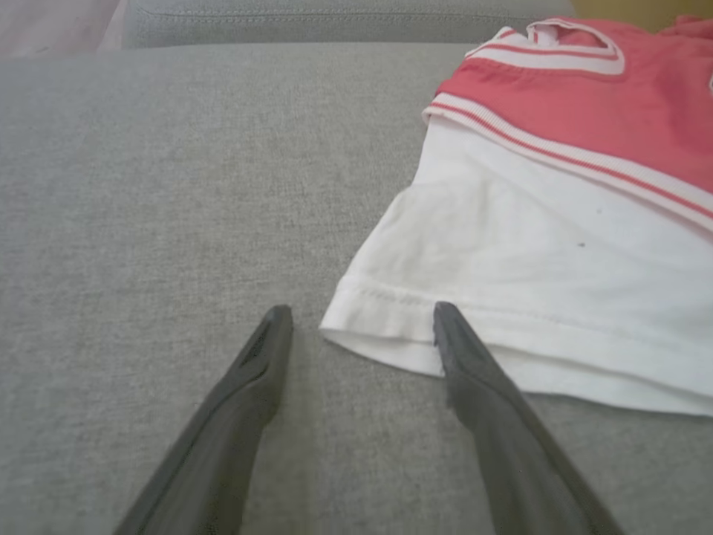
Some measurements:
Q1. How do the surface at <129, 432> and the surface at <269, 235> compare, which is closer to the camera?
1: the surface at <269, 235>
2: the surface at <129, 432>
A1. 2: the surface at <129, 432>

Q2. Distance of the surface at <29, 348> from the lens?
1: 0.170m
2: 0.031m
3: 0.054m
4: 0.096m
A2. 4: 0.096m

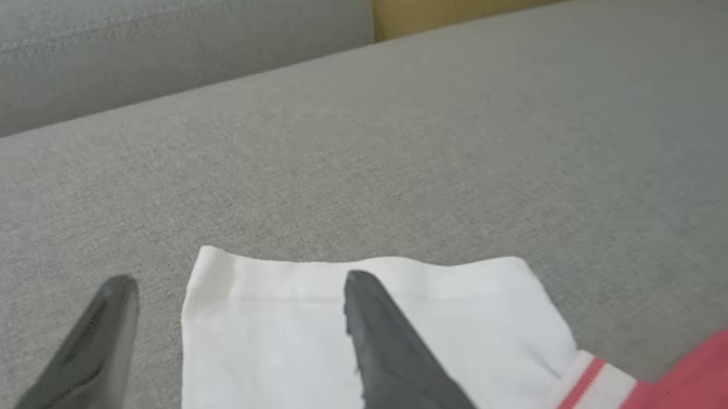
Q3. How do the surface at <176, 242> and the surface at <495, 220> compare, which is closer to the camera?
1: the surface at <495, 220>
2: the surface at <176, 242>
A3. 2: the surface at <176, 242>

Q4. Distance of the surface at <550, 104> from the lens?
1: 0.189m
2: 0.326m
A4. 2: 0.326m

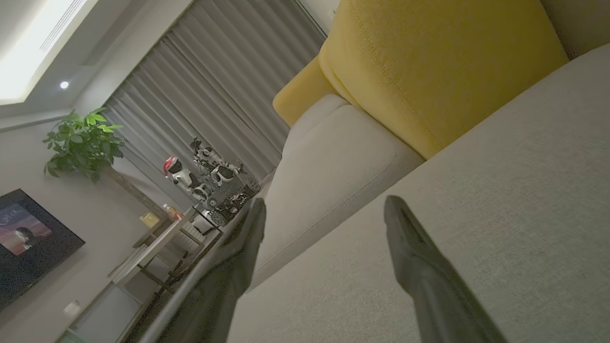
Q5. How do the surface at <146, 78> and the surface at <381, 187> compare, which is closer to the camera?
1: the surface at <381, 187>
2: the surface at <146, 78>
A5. 1: the surface at <381, 187>

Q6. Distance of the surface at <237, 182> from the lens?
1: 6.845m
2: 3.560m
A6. 2: 3.560m

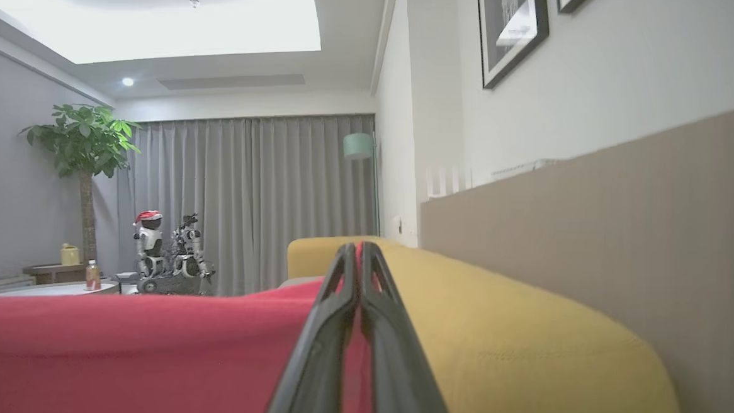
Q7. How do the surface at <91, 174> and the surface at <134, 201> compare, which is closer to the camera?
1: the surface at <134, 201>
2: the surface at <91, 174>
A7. 2: the surface at <91, 174>

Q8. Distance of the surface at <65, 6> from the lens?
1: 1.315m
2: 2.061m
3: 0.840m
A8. 2: 2.061m

